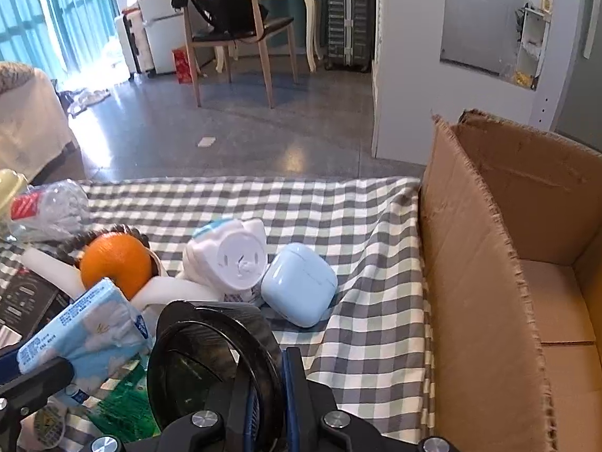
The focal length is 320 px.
Reading the photo as a north-up map, which of the white plug adapter or the black tape roll would you reach first when walking in from its northern edge? Format: JSON
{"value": "the white plug adapter"}
Assuming identical actual sizes, which would cover more pixels: the black tape roll or the white plug adapter? Format: JSON
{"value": "the black tape roll"}
